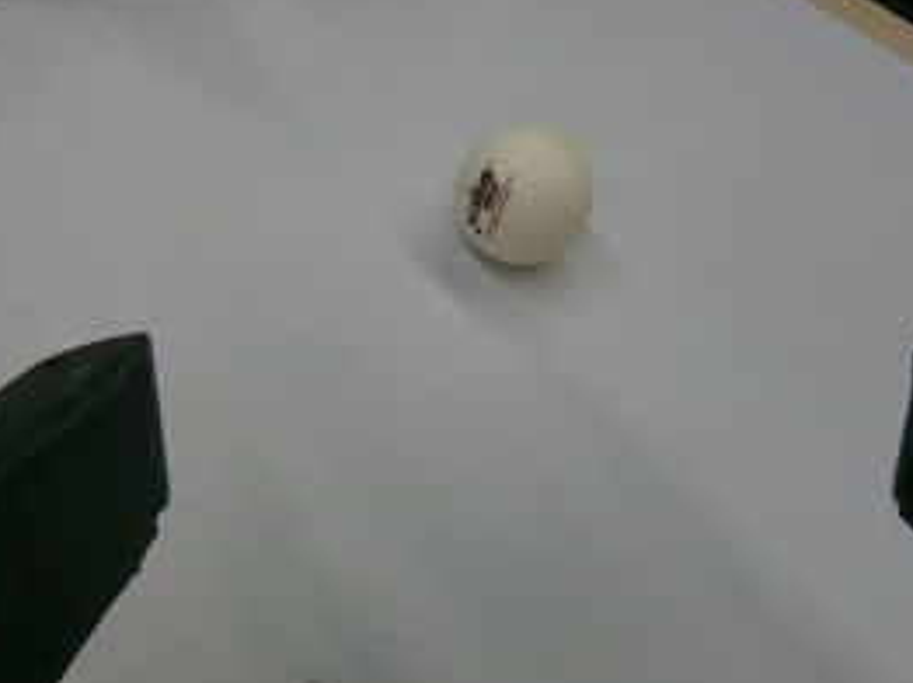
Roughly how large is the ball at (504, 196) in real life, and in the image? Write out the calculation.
True size ≈ 3.9 cm
Opposite edges: (454, 196), (594, 196)
Apparent size = 594 - 454 = 140 px
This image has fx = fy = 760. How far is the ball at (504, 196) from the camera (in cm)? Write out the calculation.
Depth = focal length * true size / apparent size = 760 * 3.9 / 140 = 21.2 cm
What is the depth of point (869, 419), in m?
0.218
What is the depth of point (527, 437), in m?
0.193
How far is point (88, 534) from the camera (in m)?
0.071
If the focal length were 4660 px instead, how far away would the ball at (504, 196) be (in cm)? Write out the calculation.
Depth = focal length * true size / apparent size = 4660 * 3.9 / 140 = 129.8 cm
